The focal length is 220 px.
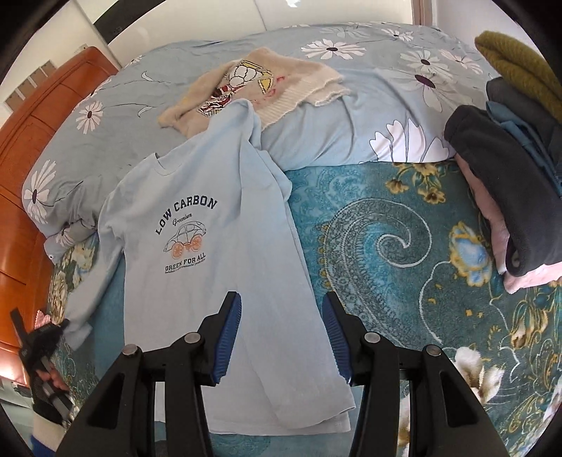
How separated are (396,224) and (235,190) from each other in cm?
23.4

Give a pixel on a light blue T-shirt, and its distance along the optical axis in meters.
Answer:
(211, 246), 0.306 meters

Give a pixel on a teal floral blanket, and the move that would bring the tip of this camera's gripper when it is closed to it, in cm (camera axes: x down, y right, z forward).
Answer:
[404, 246], offset (-3.1, 14.7, 9.8)

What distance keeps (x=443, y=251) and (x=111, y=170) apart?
665mm

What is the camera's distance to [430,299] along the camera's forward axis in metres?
0.193

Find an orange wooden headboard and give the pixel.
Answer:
(28, 158)

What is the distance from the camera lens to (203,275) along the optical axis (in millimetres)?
293

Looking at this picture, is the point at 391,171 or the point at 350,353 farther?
the point at 391,171

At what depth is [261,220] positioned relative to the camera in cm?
28.4

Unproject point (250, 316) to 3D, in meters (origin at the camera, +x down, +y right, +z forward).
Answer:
(0.090, -0.036, 0.245)

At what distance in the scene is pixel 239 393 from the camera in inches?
8.27

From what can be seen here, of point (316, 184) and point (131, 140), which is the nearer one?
point (316, 184)

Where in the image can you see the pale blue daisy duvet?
(351, 123)

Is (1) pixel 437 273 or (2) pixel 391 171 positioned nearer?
(1) pixel 437 273

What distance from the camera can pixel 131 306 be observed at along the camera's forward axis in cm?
30.9

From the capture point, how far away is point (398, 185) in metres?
0.258

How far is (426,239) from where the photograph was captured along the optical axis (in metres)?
0.220

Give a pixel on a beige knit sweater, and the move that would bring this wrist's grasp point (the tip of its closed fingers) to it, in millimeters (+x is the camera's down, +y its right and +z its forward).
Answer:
(253, 88), offset (-362, -58, 243)

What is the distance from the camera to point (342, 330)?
0.083 metres

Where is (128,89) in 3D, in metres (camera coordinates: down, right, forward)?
(-0.617, -0.619, 0.544)

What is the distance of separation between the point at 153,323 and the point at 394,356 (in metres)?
0.334

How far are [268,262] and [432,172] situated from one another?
0.887 feet
